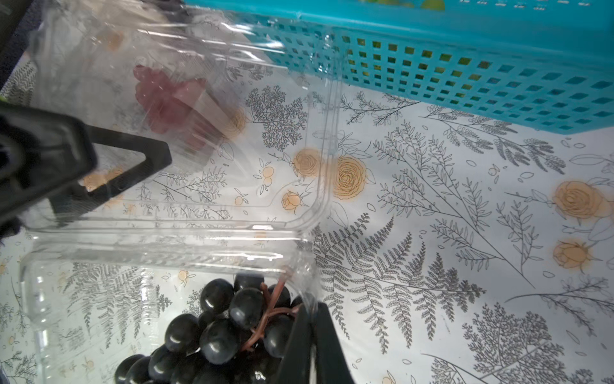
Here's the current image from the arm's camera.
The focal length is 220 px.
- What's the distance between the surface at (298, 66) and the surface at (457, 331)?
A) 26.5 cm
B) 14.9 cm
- A
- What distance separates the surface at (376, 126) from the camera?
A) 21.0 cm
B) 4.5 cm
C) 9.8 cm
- A
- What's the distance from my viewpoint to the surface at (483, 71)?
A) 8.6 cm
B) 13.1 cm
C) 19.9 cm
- B
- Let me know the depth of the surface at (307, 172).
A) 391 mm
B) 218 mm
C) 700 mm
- B
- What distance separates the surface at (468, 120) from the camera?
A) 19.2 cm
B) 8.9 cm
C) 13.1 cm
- A
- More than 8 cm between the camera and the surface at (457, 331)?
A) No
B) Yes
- B
